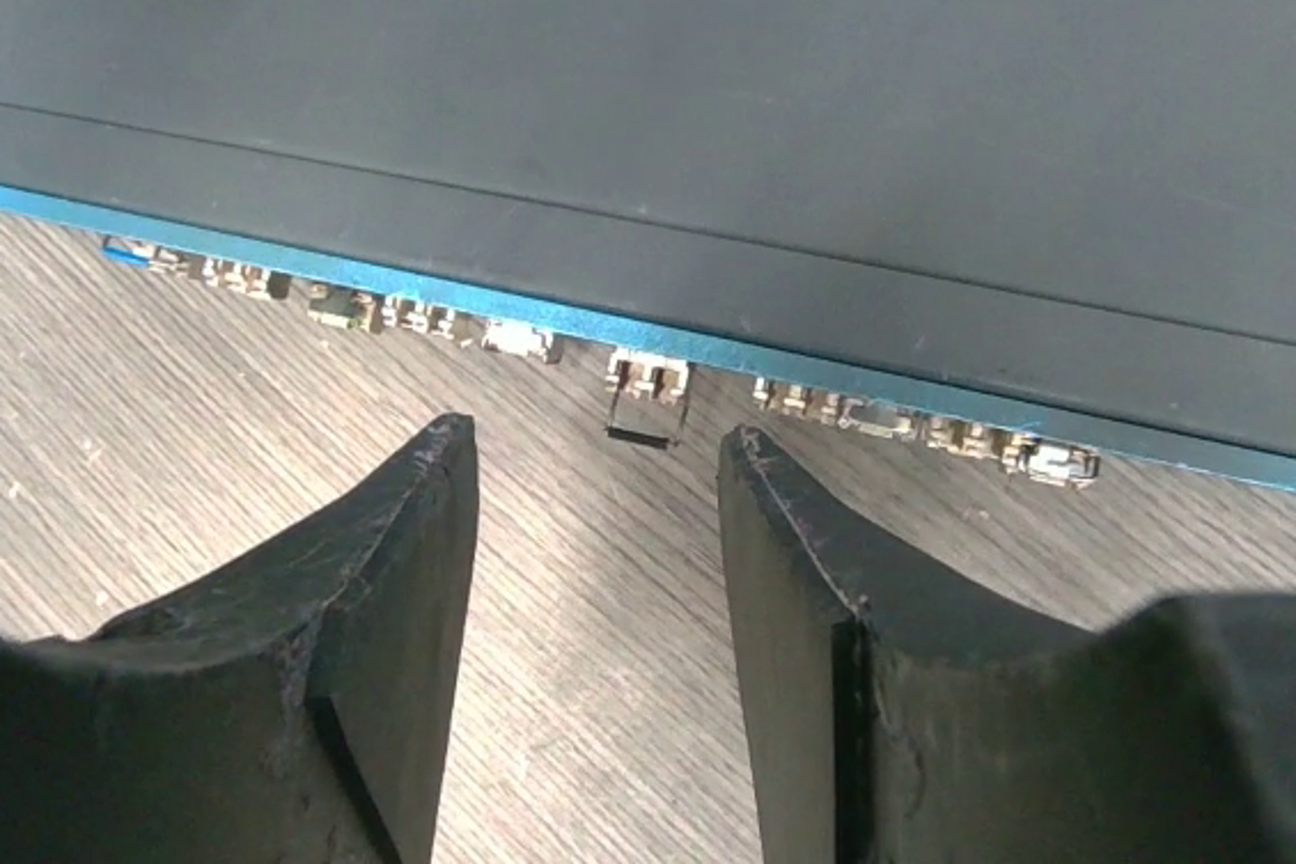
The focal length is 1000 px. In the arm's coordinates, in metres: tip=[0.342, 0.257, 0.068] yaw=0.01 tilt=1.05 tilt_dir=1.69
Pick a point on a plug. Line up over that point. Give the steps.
Plug: pixel (645, 404)
Where the gripper would land: (648, 458)
Error right in the image ~ 0.004 m
Error up in the image ~ 0.008 m
Image right, in the arm's axes = (cos(yaw), sin(yaw)) = (cos(0.01), sin(0.01)) = (1.000, 0.010)
Image up, in the arm's axes = (-sin(yaw), cos(yaw)) = (-0.010, 1.000)
Move = error right * image right + error up * image up = 0.004 * (1.000, 0.010) + 0.008 * (-0.010, 1.000) = (0.004, 0.008) m
Goal = tip + move = (0.342, 0.257) + (0.004, 0.008) = (0.346, 0.265) m
Distance to move = sqrt(0.004**2 + 0.008**2) = 0.009 m
Lined up before moving (within 0.02 m)? 0.009 < 0.02, so yes
